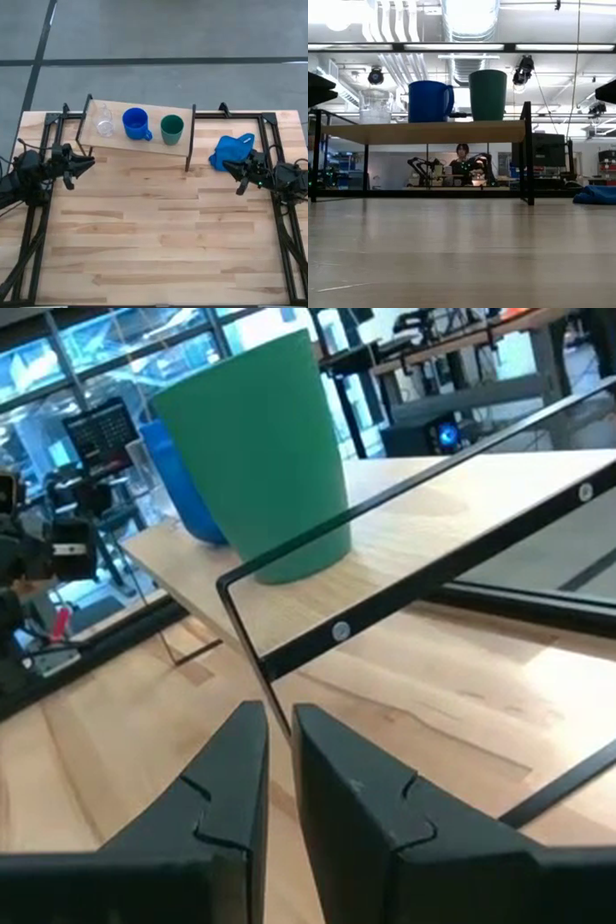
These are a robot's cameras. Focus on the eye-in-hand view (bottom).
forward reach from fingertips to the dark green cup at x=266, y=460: 6 in
